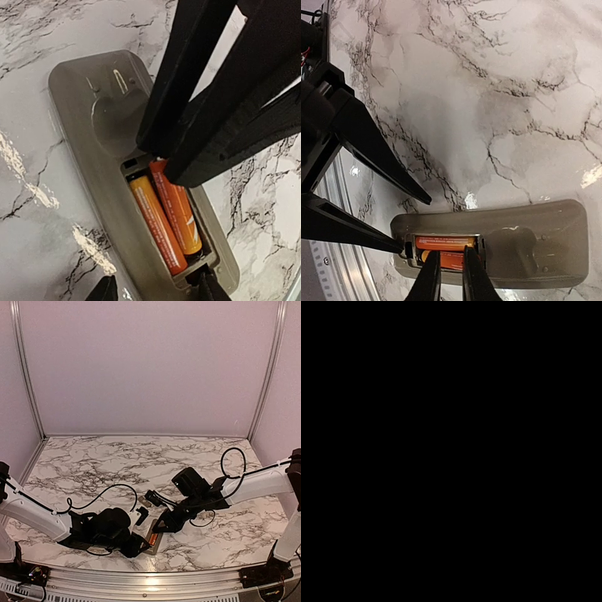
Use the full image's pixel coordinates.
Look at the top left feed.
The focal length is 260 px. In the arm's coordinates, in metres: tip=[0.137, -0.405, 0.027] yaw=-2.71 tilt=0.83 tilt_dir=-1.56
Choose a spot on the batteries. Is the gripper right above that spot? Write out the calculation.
Batteries: pixel (166, 218)
Going straight down, the gripper lands at: (157, 287)
Gap right in the image ≈ 0.003 m
Gap up in the image ≈ 0.028 m
Image right, in the arm's axes = (cos(yaw), sin(yaw)) = (cos(-2.71), sin(-2.71)) = (-0.908, -0.418)
Image up, in the arm's axes = (-sin(yaw), cos(yaw)) = (0.418, -0.908)
Move = gap right × image right + gap up × image up = 0.003 × (-0.908, -0.418) + 0.028 × (0.418, -0.908) = (0.009, -0.027) m
New position = tip + move = (0.137, -0.405) + (0.009, -0.027) = (0.146, -0.432) m
Distance to move = √(0.009² + (-0.027)²) = 0.028 m
Lined up (within 0.02 m)? 0.028 ≥ 0.02, so no
